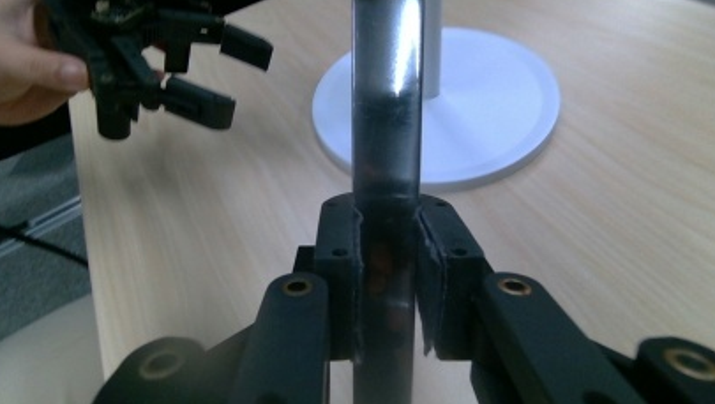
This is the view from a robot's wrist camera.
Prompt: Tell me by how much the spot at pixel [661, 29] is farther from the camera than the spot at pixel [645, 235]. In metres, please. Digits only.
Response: 0.125

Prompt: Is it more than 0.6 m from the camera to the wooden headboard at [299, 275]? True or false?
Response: Wooden headboard not found

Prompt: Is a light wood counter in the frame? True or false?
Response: True

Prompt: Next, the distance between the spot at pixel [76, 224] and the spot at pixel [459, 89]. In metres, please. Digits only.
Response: 1.401

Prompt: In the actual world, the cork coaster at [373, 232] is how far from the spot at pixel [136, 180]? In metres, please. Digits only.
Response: No cork coaster in this image

